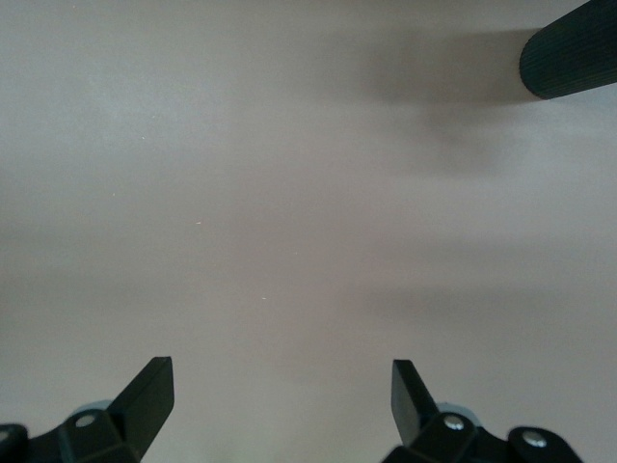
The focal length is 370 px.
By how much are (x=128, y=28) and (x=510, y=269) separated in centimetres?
65.0

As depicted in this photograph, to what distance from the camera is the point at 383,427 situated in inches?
24.70

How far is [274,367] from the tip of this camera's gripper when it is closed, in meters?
0.472

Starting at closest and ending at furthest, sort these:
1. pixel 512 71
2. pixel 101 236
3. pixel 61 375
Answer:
pixel 512 71
pixel 101 236
pixel 61 375

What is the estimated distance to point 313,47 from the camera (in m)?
0.506

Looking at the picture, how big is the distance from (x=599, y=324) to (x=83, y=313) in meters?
0.818

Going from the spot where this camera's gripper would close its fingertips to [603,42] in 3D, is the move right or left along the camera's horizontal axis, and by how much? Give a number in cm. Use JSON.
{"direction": "right", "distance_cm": 28.3}

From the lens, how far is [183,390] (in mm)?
616

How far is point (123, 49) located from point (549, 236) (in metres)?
0.669

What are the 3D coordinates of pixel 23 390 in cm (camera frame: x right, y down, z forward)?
(-47.8, 26.2, 61.5)

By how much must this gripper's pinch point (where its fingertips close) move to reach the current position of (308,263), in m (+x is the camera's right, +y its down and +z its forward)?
(0.008, -0.013, 0.404)

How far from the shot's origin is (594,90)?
1.695 ft

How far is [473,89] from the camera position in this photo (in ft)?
1.693

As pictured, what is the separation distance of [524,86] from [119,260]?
0.645m

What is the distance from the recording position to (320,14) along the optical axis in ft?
1.633

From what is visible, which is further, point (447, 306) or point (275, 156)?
point (447, 306)

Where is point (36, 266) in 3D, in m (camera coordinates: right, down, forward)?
(-0.426, 0.052, 0.572)

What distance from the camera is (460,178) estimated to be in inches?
21.30

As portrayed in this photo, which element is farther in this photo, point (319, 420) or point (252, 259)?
point (319, 420)

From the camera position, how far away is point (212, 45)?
50.6 cm

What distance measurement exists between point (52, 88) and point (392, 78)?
0.476m

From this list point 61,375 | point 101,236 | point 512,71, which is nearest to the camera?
point 512,71

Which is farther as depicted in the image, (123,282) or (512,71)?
(123,282)

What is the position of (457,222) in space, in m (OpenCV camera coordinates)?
(0.218, -0.016, 0.554)

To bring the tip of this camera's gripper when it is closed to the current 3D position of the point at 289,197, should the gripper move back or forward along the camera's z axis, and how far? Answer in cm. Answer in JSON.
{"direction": "forward", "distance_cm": 38.4}

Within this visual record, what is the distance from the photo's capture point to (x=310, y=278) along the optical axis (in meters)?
0.573

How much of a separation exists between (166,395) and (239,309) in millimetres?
447
